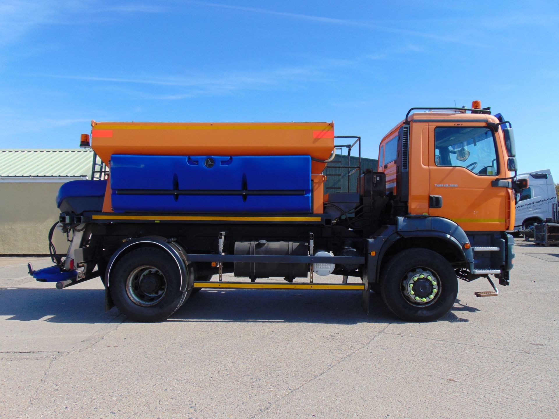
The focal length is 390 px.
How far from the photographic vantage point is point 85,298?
23.4 feet

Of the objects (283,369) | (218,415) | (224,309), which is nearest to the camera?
(218,415)

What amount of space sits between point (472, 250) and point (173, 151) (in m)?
4.49

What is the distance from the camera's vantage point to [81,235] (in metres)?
6.05

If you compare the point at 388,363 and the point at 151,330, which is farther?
the point at 151,330

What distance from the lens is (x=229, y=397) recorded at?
3350 mm

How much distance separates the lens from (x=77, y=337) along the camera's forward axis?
4980 mm

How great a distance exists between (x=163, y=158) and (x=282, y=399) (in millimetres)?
3694

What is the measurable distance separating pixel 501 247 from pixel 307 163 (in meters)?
3.04

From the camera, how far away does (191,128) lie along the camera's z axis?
5609 mm

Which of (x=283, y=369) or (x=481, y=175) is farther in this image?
(x=481, y=175)

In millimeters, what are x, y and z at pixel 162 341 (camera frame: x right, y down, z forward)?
(-1427, 1613, 4785)

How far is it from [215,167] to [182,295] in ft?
6.20

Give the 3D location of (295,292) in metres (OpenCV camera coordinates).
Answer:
(0.32, 1.64, 7.72)

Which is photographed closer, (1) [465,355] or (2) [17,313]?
(1) [465,355]

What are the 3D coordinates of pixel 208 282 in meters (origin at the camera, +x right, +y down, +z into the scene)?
(-1.03, 1.06, 5.68)

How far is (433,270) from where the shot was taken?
549 cm

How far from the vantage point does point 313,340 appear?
4801mm

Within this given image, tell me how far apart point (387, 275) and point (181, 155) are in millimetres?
3422

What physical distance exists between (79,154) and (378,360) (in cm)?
1566

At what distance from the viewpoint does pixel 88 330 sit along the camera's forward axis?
17.1 feet

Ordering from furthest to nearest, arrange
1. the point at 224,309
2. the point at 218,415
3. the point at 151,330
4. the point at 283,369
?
the point at 224,309, the point at 151,330, the point at 283,369, the point at 218,415

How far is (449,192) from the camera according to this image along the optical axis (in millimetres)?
5598
